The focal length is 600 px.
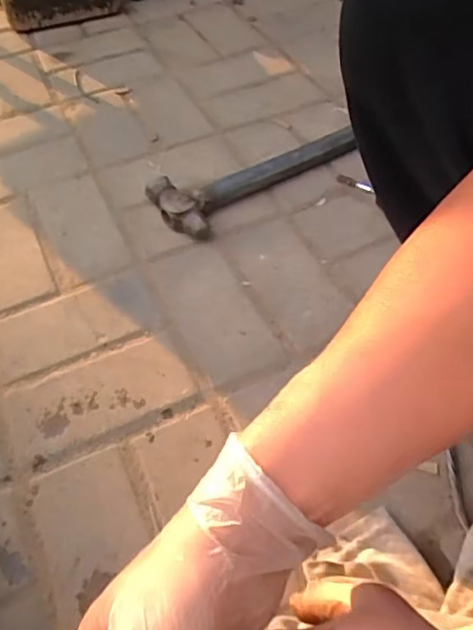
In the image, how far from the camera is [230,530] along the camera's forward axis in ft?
0.868

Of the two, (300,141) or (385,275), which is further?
(300,141)

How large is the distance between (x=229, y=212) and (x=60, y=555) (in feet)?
1.413

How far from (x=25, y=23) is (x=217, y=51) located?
36.3cm

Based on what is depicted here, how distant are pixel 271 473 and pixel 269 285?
1.441ft

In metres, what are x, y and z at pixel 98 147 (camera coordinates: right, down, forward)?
(-0.202, -0.246, 0.846)

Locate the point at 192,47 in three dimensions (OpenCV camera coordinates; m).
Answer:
(-0.077, -0.470, 1.006)

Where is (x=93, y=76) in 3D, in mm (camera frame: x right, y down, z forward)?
(-237, -395, 945)

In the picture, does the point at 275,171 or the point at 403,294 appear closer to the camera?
the point at 403,294

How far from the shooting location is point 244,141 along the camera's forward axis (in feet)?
2.814

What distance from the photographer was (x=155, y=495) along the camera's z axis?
55.2cm

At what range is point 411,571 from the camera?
20.05 inches

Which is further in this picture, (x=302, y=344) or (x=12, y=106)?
(x=12, y=106)

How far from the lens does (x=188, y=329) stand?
65.5cm

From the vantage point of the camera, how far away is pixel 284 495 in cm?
27.0

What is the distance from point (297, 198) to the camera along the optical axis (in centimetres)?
77.6

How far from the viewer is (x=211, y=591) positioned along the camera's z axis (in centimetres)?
25.7

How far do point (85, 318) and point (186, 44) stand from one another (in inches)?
23.59

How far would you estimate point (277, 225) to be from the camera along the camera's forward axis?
0.748 meters

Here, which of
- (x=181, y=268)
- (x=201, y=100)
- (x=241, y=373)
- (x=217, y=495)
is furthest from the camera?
(x=201, y=100)

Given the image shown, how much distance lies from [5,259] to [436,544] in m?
0.549

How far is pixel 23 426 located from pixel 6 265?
8.66 inches

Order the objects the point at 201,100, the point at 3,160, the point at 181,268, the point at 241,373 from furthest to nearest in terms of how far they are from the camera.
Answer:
the point at 201,100 > the point at 3,160 > the point at 181,268 > the point at 241,373
